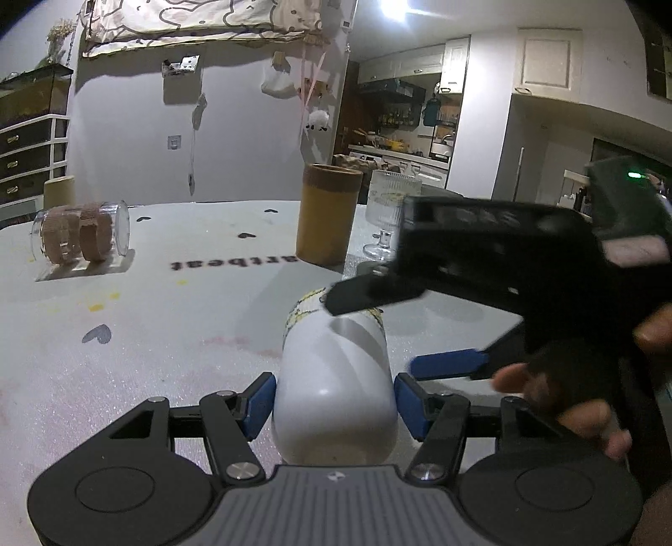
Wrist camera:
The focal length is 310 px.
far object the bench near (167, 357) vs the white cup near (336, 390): the bench
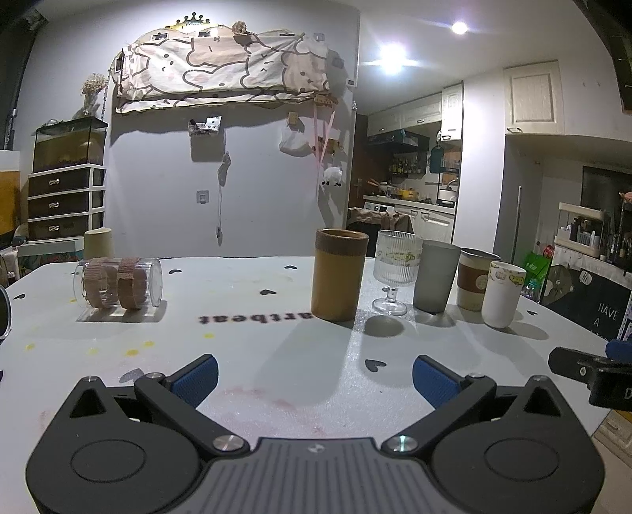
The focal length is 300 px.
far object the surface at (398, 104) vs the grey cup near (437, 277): the surface at (398, 104)
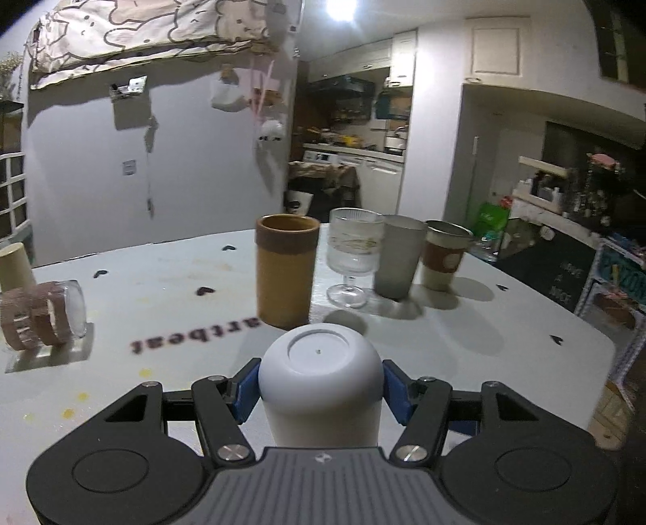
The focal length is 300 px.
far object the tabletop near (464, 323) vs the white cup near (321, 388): the tabletop
